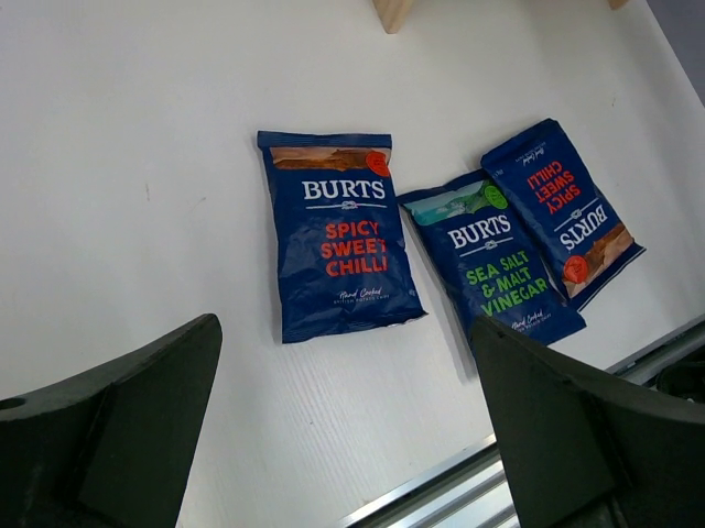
> The spot at <180, 373> — depth? Tell me briefly.
Looks like 11.2 centimetres.
> Could you estimate how far the Spicy Sweet Chilli bag at pixel <339, 244> is from the camera? Tell me briefly.
Close to 37.7 centimetres.
> How far back from the lens is the spot at <456, 355>? Tell me briefly.
Somewhere near 41.4 centimetres.
> Given the spot at <153, 333> and the spot at <512, 340>, return the one closer to the camera. Tell me briefly.
Looks like the spot at <512, 340>.
> Find the distance between the spot at <456, 355> and the Spicy Sweet Chilli bag at pixel <339, 244>. Tell me briefly.
Straight line: 15.7 centimetres.
> How far is the spot at <490, 474> from me, looking through this camera? Answer in a sentence.
The depth is 39.3 centimetres.
